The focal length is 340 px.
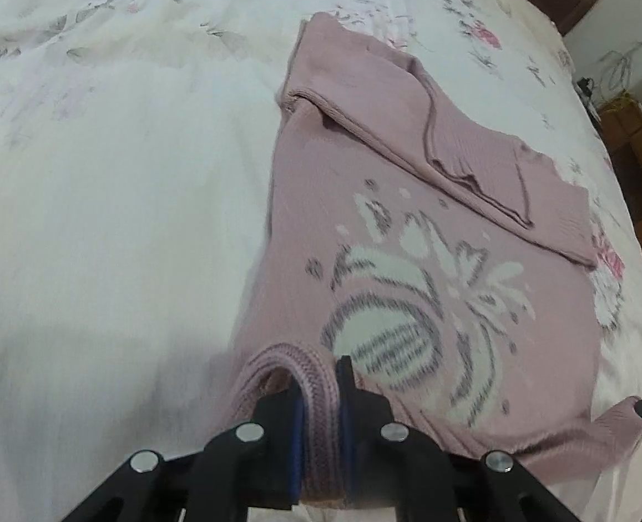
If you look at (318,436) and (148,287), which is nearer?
(318,436)

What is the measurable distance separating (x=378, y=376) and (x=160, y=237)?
0.145 m

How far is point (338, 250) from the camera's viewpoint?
0.703 ft

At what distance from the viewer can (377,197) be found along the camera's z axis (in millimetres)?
253

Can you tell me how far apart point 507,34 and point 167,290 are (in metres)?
1.082

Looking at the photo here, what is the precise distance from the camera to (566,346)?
30.4 cm

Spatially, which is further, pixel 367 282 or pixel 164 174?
pixel 367 282

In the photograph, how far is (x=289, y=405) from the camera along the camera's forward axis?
0.092 m

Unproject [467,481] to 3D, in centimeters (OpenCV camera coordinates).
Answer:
(3.5, 5.2, 6.4)

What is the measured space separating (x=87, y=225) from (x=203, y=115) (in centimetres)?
11.0

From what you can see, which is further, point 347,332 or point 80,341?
point 347,332

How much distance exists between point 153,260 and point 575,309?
0.442 meters

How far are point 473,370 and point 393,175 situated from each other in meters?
0.168

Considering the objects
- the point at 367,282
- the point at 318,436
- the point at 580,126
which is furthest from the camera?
the point at 580,126

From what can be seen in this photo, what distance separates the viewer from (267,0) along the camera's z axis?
0.312 metres

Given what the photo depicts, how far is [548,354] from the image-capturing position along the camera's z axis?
11.19 inches

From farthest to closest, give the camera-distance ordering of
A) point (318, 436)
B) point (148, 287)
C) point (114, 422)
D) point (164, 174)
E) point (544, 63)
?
point (544, 63), point (164, 174), point (148, 287), point (114, 422), point (318, 436)

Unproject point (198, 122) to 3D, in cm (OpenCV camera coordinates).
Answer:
(-8.3, -9.5, 20.9)

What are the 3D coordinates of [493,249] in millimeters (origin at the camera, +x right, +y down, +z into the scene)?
(168, -13, 304)

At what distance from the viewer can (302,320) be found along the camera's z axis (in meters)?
0.183

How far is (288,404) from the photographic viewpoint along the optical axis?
93 millimetres

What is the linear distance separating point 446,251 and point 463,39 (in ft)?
1.873

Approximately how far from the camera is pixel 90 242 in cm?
15.0
